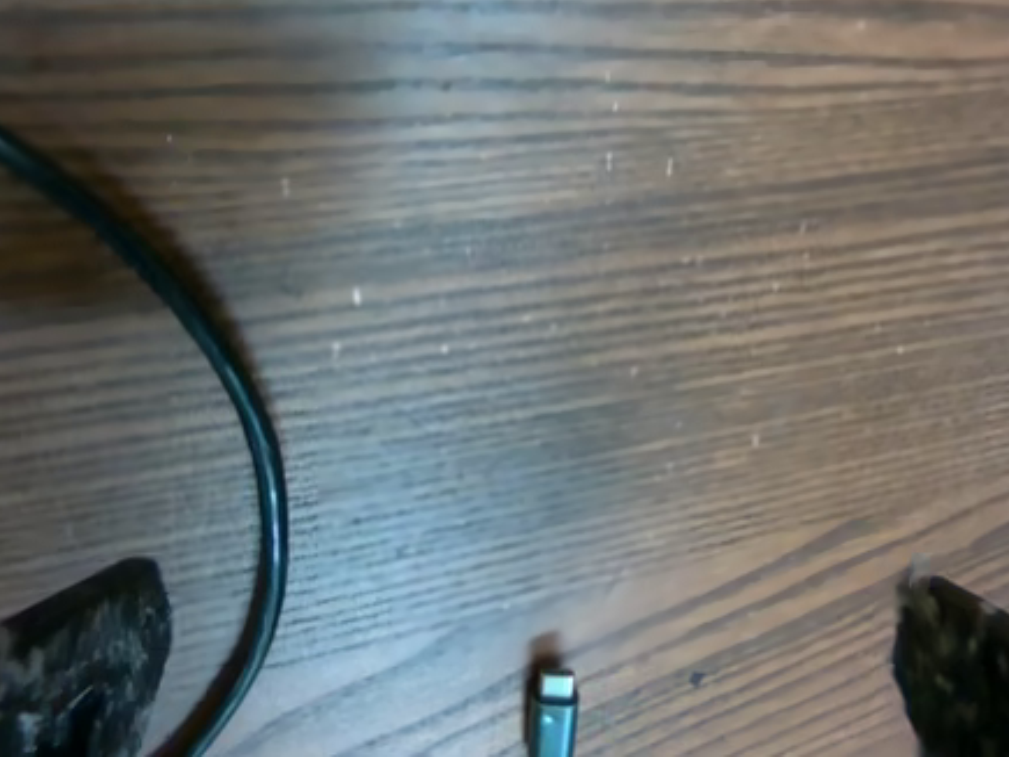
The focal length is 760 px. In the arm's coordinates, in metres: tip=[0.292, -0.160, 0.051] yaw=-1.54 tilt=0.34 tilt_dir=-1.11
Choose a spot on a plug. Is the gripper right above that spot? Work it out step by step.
Plug: at (553, 709)
Where the gripper would land: (443, 419)
Gap right in the image ≈ 0.023 m
Gap up in the image ≈ -0.075 m
Image right, in the arm's axes = (cos(yaw), sin(yaw)) = (cos(-1.54), sin(-1.54)) = (0.031, -1.000)
Image up, in the arm's axes = (-sin(yaw), cos(yaw)) = (1.000, 0.031)
Move = gap right × image right + gap up × image up = 0.023 × (0.031, -1.000) + (-0.075) × (1.000, 0.031) = (-0.074, -0.025) m
Goal = tip + move = (0.292, -0.160) + (-0.074, -0.025) = (0.218, -0.185) m
Distance to move = √((-0.074)² + (-0.025)²) = 0.078 m
Lined up (within 0.02 m)? 0.078 ≥ 0.02, so no
